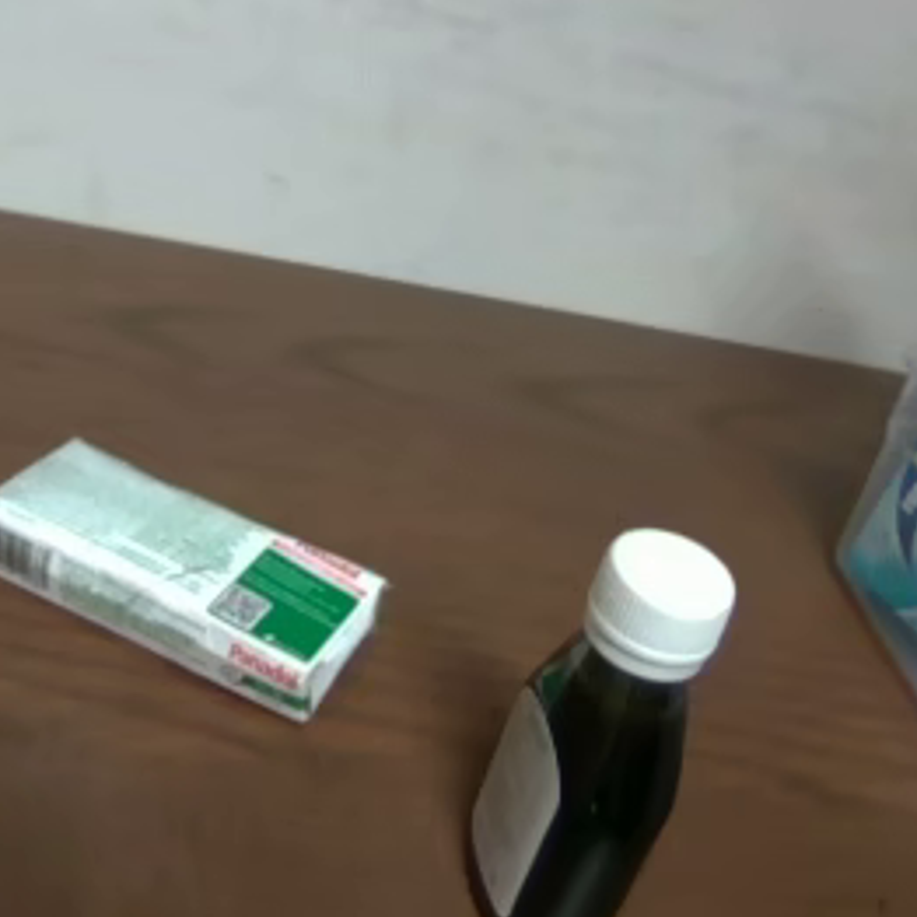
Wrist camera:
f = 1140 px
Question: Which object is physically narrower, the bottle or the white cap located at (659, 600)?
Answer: the white cap

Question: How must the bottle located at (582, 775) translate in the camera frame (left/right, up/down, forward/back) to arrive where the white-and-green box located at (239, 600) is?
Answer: left by 9.1 cm, then up by 3.0 cm, then forward by 7.4 cm

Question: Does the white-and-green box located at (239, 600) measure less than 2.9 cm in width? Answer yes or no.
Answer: no

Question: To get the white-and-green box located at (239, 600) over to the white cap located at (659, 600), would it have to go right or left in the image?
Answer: right

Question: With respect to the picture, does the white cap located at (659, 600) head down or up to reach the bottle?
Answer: down

